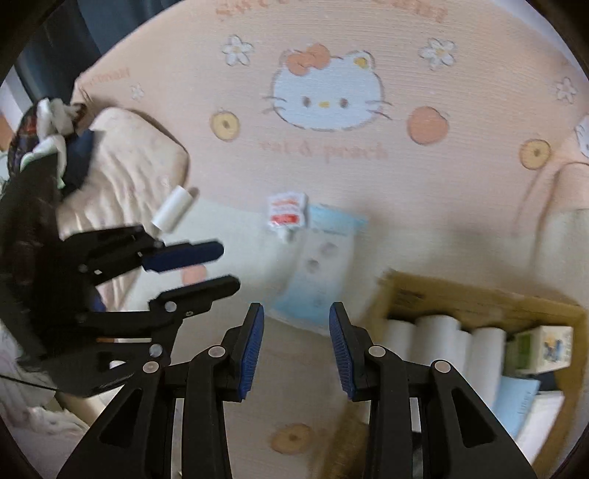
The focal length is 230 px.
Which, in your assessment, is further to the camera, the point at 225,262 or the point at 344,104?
the point at 225,262

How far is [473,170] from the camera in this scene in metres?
0.290

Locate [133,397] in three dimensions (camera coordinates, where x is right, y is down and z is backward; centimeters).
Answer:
(-5.5, 5.0, -5.0)

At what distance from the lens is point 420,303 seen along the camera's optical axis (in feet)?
0.655

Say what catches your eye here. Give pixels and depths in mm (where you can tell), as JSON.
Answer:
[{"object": "pink Hello Kitty blanket", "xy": [331, 147], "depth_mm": 357}, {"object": "small red-and-white sachet", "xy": [287, 210], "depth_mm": 401}, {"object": "cardboard box", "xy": [479, 299]}, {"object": "cream pillow", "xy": [122, 166], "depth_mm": 365}, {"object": "single white roll", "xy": [173, 208], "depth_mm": 428}, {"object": "light blue flat pack", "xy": [324, 265], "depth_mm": 320}]

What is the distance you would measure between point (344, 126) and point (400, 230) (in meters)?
0.199

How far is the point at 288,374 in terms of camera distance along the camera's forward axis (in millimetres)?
292

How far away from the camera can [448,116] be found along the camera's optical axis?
25.5cm

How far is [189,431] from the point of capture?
4.2 cm

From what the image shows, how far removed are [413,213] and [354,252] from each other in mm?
134

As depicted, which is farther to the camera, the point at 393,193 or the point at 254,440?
the point at 393,193

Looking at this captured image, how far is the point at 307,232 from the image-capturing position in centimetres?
38.4

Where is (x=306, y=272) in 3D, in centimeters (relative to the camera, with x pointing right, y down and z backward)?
(1.6, 3.4, -33.9)

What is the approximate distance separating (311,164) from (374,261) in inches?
7.81

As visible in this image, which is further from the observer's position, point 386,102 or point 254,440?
point 386,102

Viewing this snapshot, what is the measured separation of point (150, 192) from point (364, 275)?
1.504 ft

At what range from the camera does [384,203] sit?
376 millimetres

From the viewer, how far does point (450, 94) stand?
0.227m
